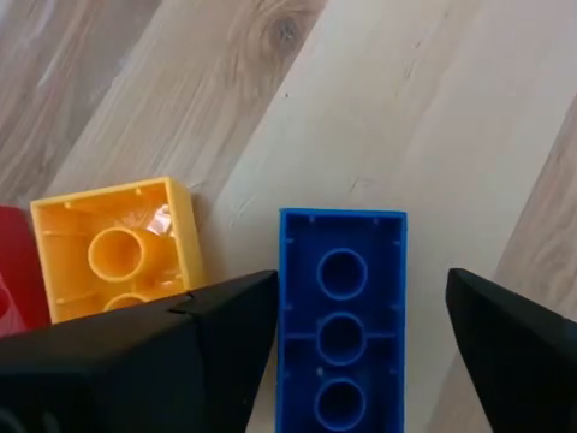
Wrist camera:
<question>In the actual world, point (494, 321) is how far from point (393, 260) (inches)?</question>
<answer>They're about 1.2 in apart.</answer>
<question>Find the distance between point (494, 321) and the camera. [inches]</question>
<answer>Somewhere near 3.0 in.</answer>
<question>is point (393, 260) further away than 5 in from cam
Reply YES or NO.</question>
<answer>NO.</answer>
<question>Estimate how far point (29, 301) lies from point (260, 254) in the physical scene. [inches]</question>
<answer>That's roughly 2.4 in.</answer>
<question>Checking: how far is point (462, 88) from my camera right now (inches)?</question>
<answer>Around 4.7 in.</answer>
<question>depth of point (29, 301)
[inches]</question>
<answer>The depth is 4.3 in.</answer>
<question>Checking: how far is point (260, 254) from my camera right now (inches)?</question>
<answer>Point (260, 254) sits about 4.5 in away.</answer>
